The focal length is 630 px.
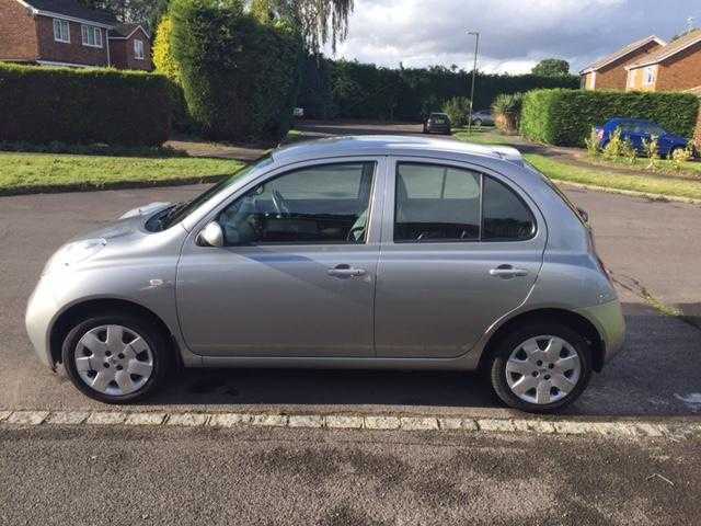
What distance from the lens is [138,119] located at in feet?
64.2

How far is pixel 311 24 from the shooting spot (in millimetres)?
43031

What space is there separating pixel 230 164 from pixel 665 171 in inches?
489

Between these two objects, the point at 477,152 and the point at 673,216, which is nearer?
the point at 477,152

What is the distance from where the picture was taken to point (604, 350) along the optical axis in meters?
3.87

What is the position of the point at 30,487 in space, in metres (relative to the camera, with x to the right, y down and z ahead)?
(-1.55, 1.08, 3.04)

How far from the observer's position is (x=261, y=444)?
3.48 meters

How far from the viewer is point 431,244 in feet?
12.2

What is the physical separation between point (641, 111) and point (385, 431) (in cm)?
2958

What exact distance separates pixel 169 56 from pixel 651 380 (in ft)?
74.9

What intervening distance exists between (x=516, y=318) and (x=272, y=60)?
21771 mm

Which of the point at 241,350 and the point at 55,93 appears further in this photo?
the point at 55,93

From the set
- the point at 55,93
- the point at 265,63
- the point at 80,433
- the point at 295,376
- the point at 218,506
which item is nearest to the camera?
the point at 218,506

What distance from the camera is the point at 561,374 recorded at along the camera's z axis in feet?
12.6

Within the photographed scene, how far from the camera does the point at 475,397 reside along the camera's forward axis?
4.14 m

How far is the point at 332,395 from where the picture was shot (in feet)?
13.5

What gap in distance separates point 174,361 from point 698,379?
3.61 metres

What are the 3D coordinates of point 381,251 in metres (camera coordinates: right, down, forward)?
(0.18, -0.07, 3.67)

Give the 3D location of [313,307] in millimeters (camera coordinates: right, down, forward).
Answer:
(-214, 259, 3684)

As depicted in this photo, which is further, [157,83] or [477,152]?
[157,83]

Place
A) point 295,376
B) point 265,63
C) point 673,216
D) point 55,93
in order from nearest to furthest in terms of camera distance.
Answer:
1. point 295,376
2. point 673,216
3. point 55,93
4. point 265,63

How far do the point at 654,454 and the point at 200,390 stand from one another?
2.74 meters

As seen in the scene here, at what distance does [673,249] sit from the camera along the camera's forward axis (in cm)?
877
